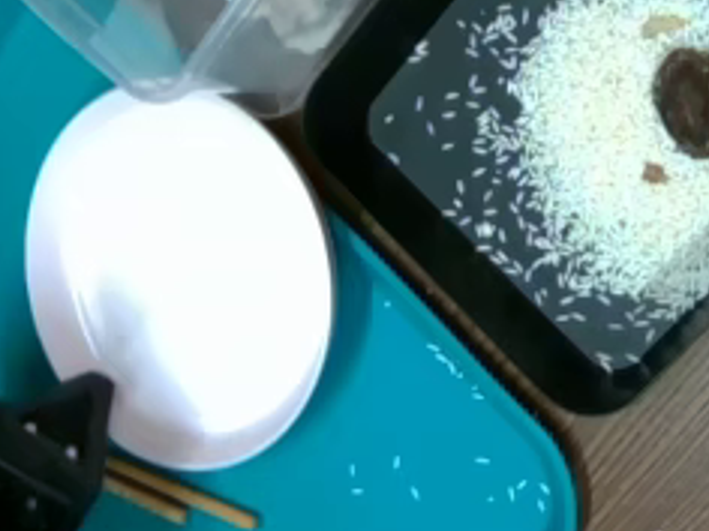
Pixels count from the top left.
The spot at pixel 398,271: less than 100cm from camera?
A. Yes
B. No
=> A
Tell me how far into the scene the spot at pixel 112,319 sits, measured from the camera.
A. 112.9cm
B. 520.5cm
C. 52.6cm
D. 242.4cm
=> C
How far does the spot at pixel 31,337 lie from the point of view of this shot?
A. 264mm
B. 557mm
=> B
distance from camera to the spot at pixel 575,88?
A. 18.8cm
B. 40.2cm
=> B
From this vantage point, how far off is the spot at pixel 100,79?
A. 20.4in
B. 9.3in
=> A
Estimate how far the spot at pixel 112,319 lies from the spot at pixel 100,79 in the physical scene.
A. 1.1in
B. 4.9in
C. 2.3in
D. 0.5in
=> B
